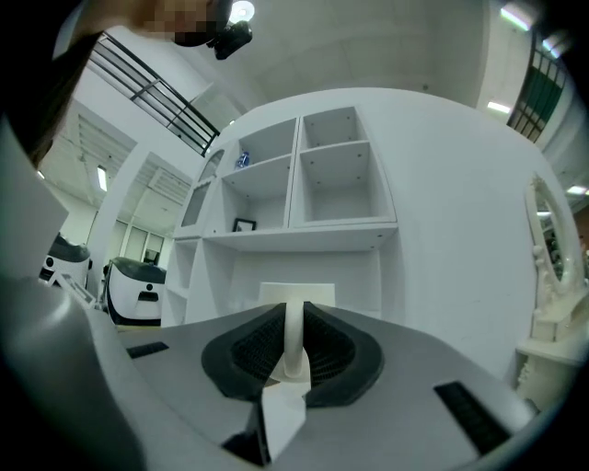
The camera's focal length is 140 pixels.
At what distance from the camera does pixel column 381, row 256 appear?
46.1 centimeters
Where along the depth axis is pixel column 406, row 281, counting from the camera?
24.5 centimeters
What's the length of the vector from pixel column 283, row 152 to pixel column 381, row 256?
79.2 centimeters
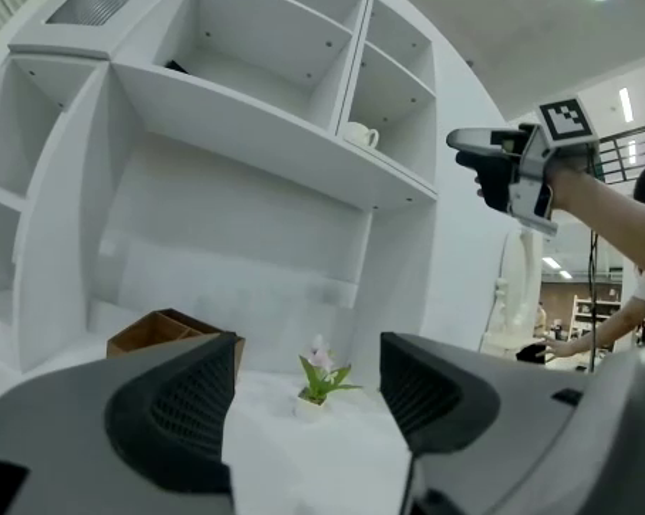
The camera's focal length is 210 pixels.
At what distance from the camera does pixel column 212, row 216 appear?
49.6 centimeters
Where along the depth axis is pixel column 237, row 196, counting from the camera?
51.8 centimeters
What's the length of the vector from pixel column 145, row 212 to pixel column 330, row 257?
51.7 centimeters
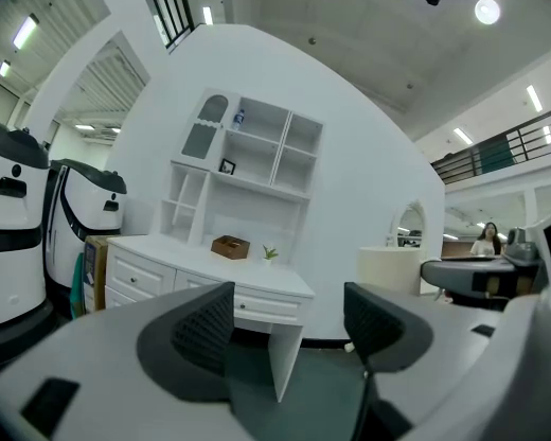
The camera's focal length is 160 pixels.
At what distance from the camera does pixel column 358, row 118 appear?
139.1 centimeters
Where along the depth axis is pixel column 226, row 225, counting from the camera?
126.2 centimeters
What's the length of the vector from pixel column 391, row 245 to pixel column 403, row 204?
47.8 centimeters
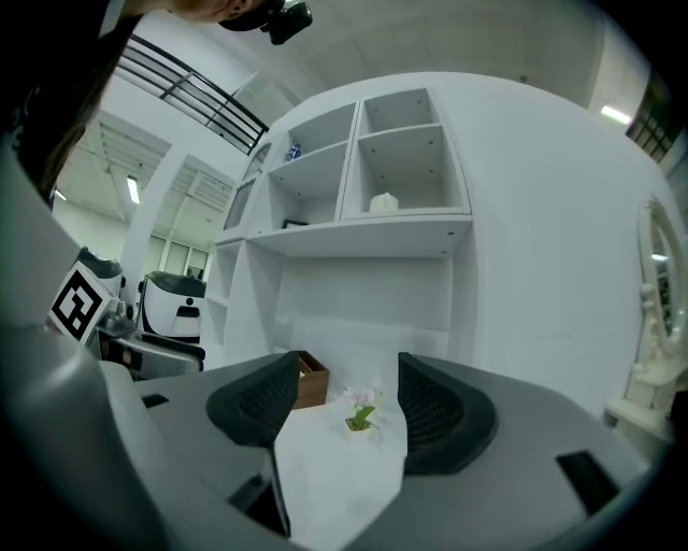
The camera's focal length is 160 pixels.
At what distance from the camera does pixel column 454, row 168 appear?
29.3 centimeters
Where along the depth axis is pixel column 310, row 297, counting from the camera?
70.9 centimeters
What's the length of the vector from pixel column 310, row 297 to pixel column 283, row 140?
78.8 centimeters
